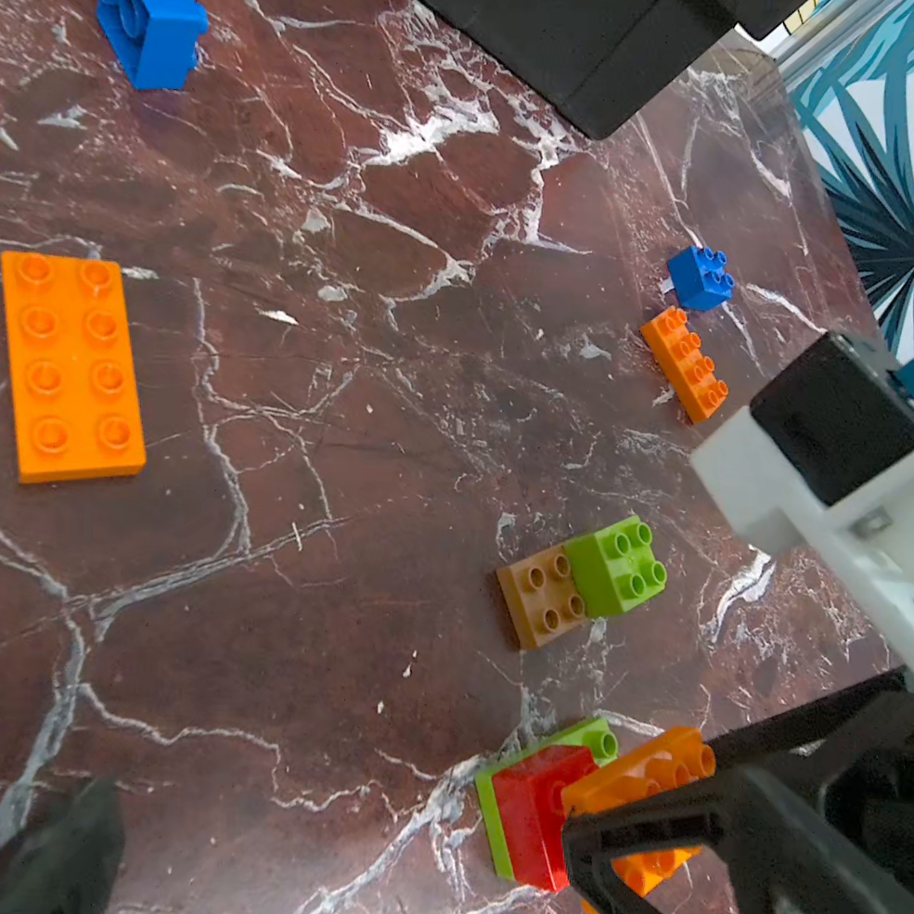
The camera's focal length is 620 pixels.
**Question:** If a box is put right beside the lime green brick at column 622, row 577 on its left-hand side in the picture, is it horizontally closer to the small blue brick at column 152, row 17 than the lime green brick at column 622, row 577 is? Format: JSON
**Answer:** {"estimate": "yes"}

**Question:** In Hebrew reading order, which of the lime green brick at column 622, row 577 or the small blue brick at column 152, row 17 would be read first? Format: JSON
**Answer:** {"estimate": "the lime green brick"}

